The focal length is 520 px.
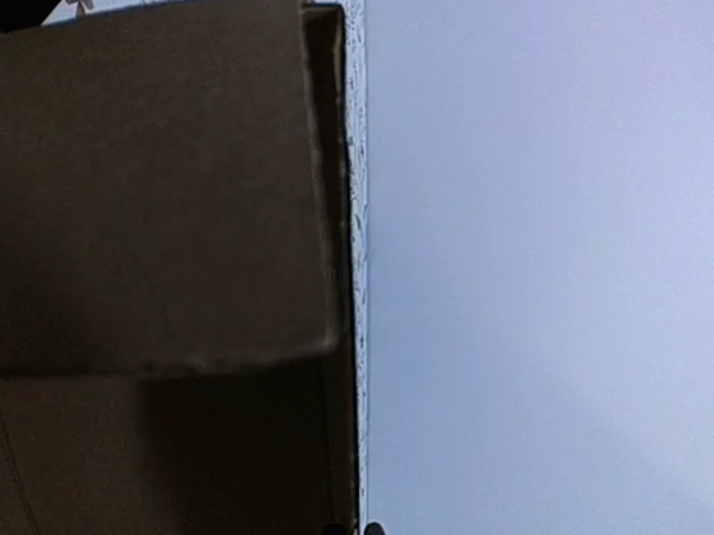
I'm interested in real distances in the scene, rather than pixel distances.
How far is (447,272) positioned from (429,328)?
0.08 meters

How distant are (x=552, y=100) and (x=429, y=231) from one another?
239 mm

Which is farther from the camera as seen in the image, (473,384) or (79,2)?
(473,384)

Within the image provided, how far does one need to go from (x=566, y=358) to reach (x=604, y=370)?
0.190 ft

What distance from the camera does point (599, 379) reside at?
0.63 m

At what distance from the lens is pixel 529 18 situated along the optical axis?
2.021 feet

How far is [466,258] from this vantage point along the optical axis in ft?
2.16

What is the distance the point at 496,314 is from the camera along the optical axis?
25.84 inches

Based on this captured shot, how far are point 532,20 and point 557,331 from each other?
417 mm

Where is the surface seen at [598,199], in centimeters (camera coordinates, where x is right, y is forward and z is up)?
(31.3, 61.9, 8.9)

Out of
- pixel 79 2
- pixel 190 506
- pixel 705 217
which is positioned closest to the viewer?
pixel 190 506

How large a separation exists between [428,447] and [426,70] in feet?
1.69

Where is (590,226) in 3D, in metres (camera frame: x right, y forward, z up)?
(0.302, 0.624, 0.054)

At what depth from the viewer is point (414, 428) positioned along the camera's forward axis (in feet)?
2.26

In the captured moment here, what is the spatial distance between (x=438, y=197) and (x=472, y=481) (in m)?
0.40

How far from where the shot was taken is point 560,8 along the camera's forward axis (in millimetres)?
606

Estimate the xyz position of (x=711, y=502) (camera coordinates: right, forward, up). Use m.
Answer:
(0.544, 0.605, -0.355)

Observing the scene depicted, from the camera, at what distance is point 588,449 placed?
2.107 ft

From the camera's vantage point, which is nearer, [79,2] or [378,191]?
[79,2]

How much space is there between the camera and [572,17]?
23.80 inches

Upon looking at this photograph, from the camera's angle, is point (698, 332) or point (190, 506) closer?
point (190, 506)

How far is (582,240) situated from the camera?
627 millimetres

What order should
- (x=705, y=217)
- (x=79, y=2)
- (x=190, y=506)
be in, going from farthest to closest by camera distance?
(x=705, y=217) > (x=79, y=2) > (x=190, y=506)
